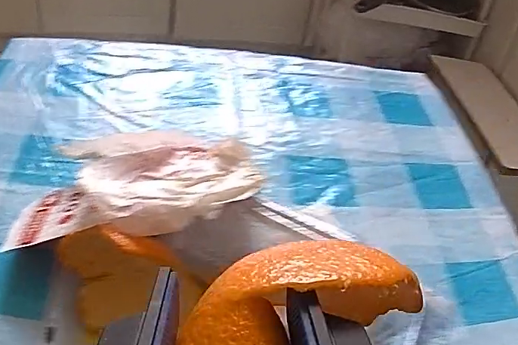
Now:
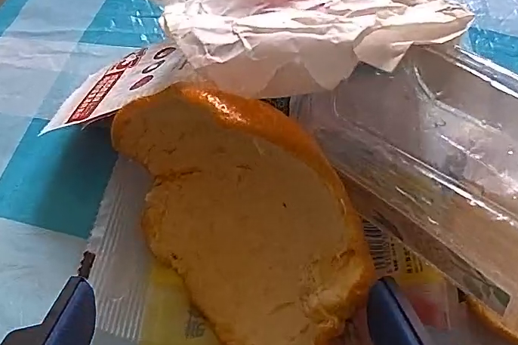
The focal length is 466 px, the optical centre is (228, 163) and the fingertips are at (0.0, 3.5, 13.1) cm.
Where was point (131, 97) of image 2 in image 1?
[62, 230]
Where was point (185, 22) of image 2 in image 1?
[95, 186]
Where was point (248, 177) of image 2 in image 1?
[143, 277]
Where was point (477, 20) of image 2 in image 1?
[294, 151]
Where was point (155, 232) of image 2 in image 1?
[88, 313]
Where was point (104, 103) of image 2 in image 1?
[42, 232]
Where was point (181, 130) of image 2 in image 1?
[98, 252]
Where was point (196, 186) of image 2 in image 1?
[110, 284]
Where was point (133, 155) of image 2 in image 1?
[70, 267]
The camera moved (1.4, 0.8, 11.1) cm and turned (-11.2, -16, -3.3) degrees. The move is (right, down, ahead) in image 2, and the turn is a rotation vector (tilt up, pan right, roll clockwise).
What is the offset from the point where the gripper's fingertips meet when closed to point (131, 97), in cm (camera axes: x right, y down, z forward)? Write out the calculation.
In image 1: (62, 230)
Lens distortion: too large to triangulate
Estimated depth ≈ 16.8 cm
Right of the camera = (x − centre x) × depth / focal length = (131 − 228) × 16.8 / 466 = -3.5 cm
Down from the camera = (y − centre y) × depth / focal length = (97 − 163) × 16.8 / 466 = -2.4 cm
Offset = (right, down, depth) − fingertips = (-3.5, -2.4, 16.8) − (0.0, 3.5, 13.1) = (-3.5, -5.9, 3.7) cm
Is that point where the fingertips would close? no
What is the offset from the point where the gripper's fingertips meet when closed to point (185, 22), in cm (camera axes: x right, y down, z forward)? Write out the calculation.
In image 1: (95, 186)
Lens distortion: too large to triangulate
Estimated depth ≈ 15.3 cm
Right of the camera ≈ -1.5 cm
Down from the camera ≈ -4.8 cm
Offset = (right, down, depth) − fingertips = (-1.5, -4.8, 15.3) − (0.0, 3.5, 13.1) = (-1.5, -8.3, 2.2) cm
Is that point where the fingertips would close? no
